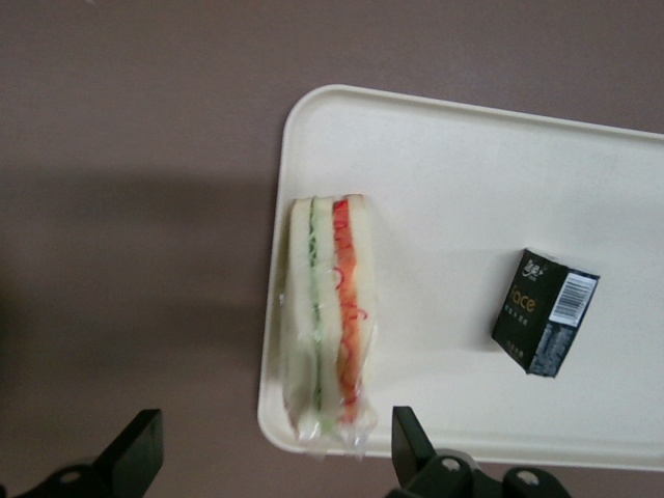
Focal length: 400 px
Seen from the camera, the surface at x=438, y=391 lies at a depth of 32.0 cm.
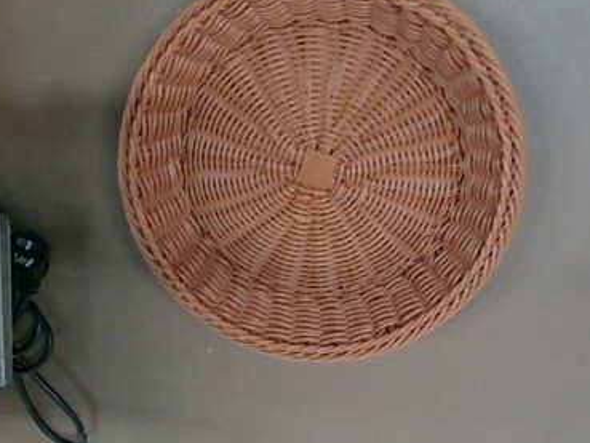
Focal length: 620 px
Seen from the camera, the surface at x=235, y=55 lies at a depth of 47.0 cm.
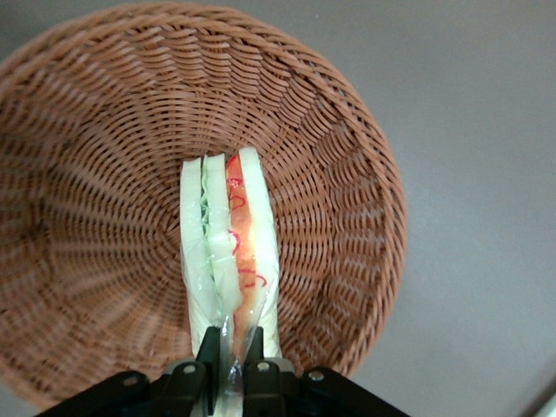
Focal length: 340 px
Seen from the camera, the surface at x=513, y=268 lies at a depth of 30.3 cm.
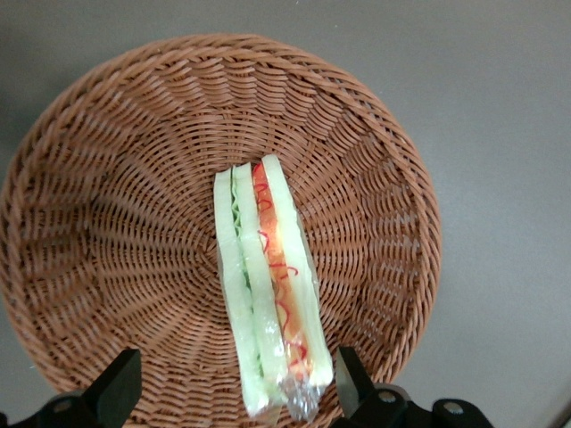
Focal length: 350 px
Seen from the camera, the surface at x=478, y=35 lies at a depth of 26.9 cm.
